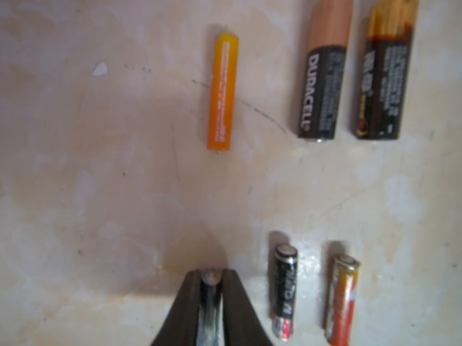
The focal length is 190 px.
Q1. Homework: in the wrist camera image, how far above or below the gripper axis is the slim dark battery located at 392,13?
Options: up by 10.4 centimeters | down by 10.4 centimeters
A1. up by 10.4 centimeters

Q2. Am I to the right of the slim dark battery located at 392,13, meaning I should slide left?
Options: Yes | No
A2. No

Q3. how much further forward from fingertips to the slim dark battery located at 392,13
Options: 0.5 centimeters | 2.5 centimeters | 0.8 centimeters | 1.4 centimeters
A3. 2.5 centimeters

